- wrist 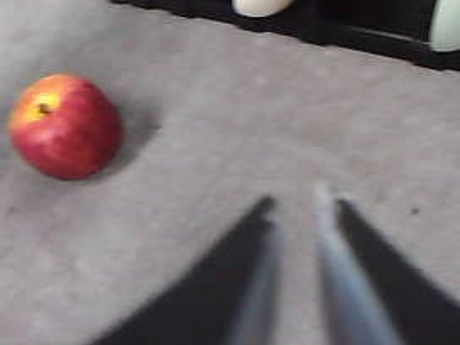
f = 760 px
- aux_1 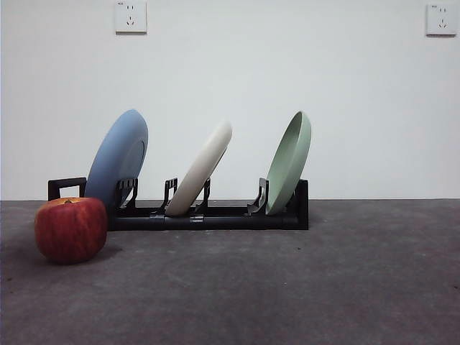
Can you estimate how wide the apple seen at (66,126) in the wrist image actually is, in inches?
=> ~3.0 inches
